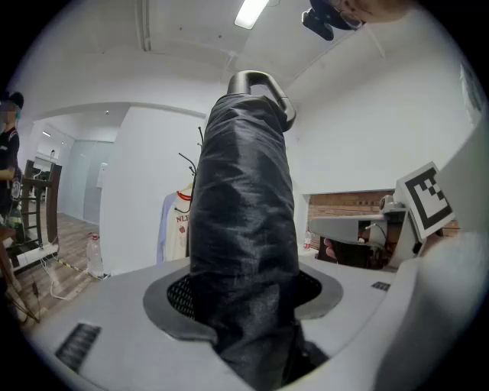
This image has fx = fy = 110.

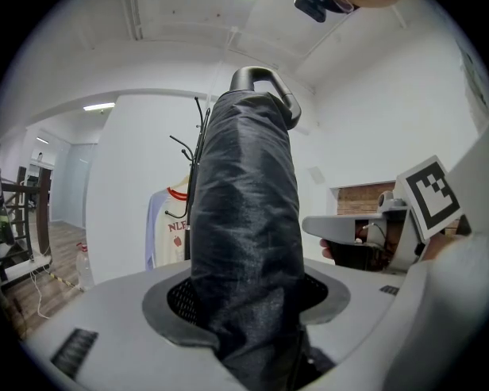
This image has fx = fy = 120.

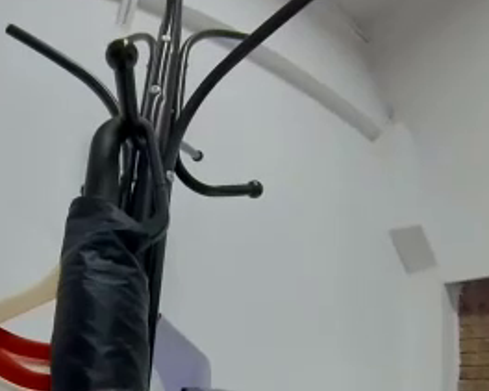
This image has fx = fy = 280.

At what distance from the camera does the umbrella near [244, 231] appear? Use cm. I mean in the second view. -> 5.9cm
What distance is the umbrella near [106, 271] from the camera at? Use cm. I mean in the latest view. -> 15.3cm
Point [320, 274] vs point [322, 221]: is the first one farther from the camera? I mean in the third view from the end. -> No
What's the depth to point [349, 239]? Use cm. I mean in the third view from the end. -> 9.7cm
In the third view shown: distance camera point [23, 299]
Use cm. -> 18.3cm
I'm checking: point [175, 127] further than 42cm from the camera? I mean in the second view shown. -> Yes
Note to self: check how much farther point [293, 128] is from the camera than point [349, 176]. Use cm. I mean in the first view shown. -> 77.5cm
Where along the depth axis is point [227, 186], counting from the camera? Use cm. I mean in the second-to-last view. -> 6.2cm
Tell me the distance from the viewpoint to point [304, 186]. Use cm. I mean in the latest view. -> 102.1cm
